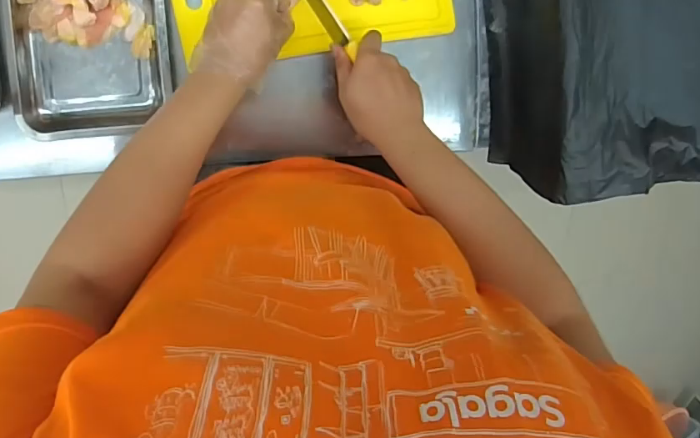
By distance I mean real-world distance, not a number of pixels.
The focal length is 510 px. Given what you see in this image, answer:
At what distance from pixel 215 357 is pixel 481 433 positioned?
131 millimetres

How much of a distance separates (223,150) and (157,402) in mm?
456

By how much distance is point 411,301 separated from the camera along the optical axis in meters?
0.313

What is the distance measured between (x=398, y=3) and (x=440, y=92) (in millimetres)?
134

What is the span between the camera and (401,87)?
547 millimetres

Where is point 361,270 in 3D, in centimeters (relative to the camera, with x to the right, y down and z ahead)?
(0.8, 3.3, 33.4)

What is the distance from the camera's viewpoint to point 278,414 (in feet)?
0.704

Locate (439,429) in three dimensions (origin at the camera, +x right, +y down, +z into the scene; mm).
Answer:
(45, 94, 218)

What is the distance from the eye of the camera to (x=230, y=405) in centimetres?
21.2

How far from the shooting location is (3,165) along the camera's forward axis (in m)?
0.576

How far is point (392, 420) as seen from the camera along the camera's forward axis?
0.747ft

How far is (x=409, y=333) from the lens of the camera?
0.282 m

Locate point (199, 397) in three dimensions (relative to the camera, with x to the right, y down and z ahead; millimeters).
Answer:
(-64, 81, 213)

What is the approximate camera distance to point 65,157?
0.597m

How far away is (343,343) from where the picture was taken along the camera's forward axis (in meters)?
0.272

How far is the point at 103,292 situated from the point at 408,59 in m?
0.469
